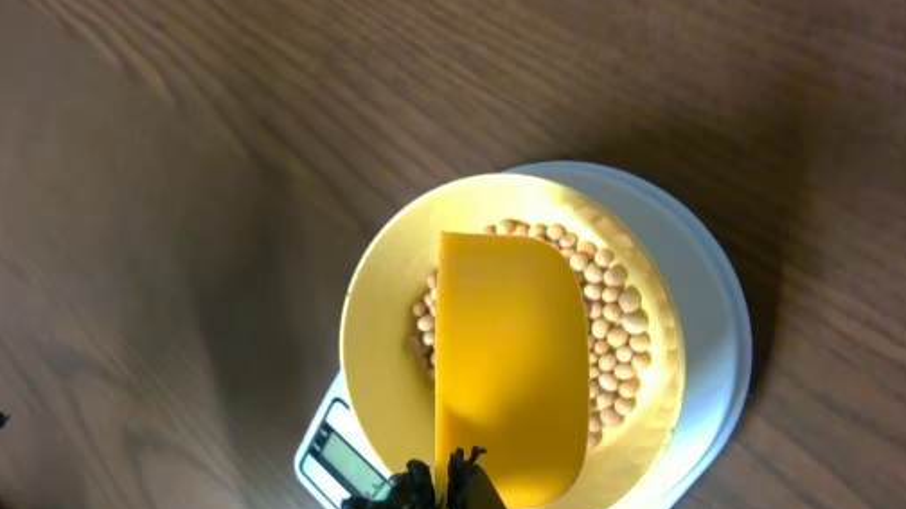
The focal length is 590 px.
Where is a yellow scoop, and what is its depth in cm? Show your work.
Pixel: (511, 398)
Edge pixels: (437, 371), (586, 371)
Apparent size = 586 - 437 = 149 px
True size ≈ 3.0 cm
Distance = focal length · true size / apparent size = 590 · 3.0 / 149 = 11.9 cm
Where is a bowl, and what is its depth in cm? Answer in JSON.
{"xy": [479, 200], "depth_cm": 20.2}
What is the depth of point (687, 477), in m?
0.221
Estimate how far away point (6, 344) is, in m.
0.460
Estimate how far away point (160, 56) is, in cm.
36.7
